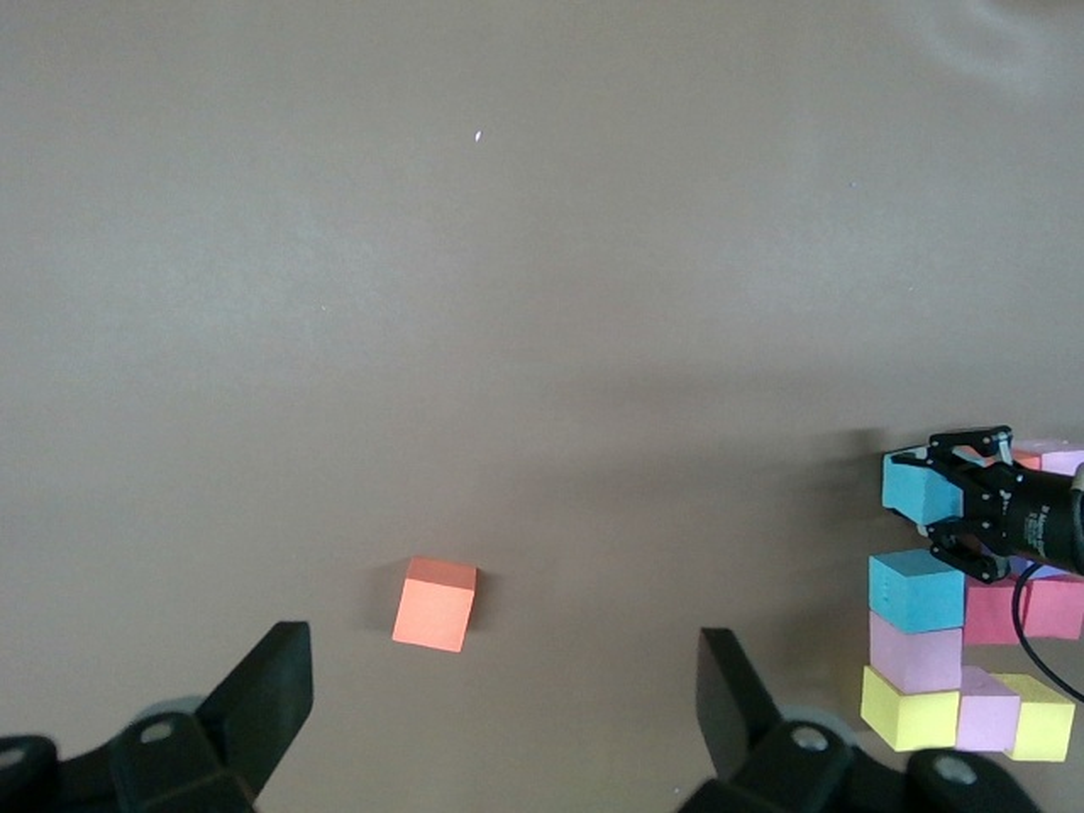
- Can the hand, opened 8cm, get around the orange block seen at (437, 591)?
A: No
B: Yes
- B
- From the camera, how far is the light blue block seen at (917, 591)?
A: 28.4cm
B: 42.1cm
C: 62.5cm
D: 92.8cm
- C
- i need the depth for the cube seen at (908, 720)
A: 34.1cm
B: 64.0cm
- B
